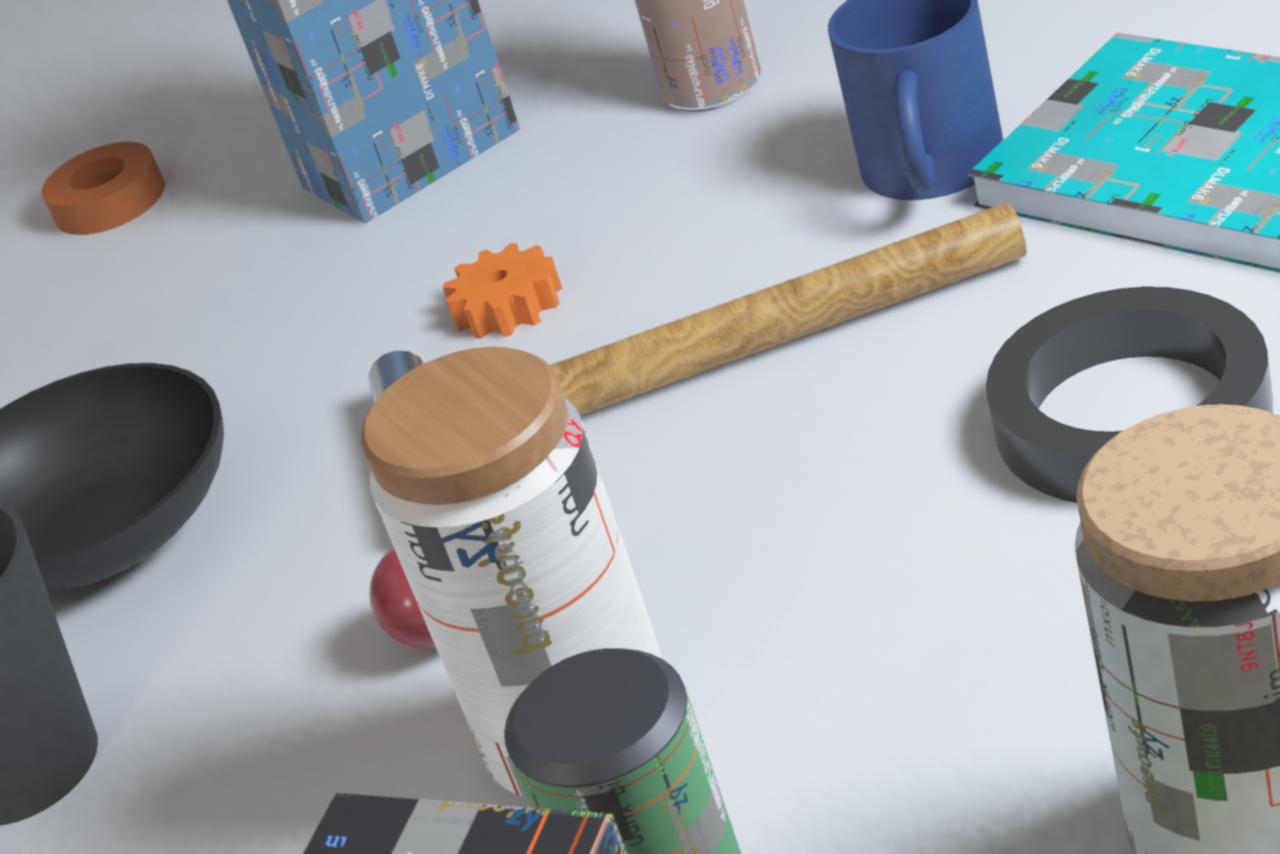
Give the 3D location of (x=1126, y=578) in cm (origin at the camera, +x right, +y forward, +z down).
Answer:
(13.2, 62.0, 4.1)

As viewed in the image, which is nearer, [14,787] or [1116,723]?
[1116,723]

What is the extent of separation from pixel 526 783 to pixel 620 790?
0.029 metres

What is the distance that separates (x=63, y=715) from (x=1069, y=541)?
1.251ft

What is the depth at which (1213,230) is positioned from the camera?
0.946 meters

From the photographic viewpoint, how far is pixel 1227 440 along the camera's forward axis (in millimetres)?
639

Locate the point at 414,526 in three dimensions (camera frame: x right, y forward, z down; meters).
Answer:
(-0.072, 0.724, 0.032)

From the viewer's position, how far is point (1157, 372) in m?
0.904

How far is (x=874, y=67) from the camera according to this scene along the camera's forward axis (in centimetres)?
100.9

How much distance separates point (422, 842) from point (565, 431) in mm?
226

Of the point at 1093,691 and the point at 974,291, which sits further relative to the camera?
the point at 974,291

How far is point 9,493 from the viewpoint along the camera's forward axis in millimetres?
1023

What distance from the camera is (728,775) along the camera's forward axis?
0.790 meters

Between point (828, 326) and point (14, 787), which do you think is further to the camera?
point (828, 326)

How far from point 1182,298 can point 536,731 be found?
1.259 ft

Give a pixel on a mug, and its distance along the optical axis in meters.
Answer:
(915, 93), 0.992 meters

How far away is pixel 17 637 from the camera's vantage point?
0.824m

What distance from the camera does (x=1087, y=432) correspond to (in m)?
0.848
